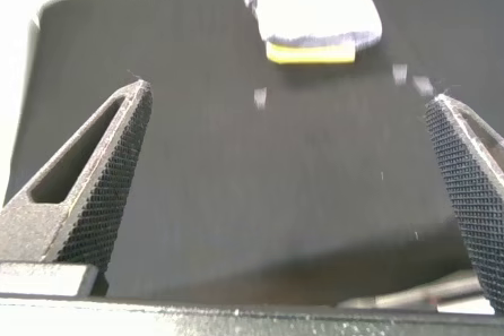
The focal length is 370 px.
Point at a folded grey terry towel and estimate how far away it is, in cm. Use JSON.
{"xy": [310, 2], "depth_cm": 56.7}
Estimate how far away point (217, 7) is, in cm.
69.3
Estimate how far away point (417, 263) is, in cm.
38.7
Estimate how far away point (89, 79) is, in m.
0.60
